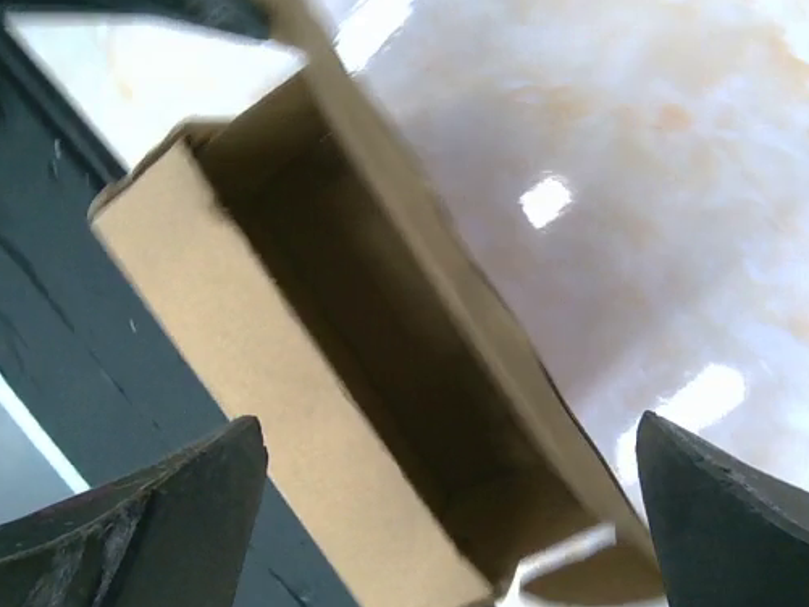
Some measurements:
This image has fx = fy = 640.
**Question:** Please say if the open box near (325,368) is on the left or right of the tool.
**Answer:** left

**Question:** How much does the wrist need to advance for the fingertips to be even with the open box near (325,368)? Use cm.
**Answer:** 4.0 cm

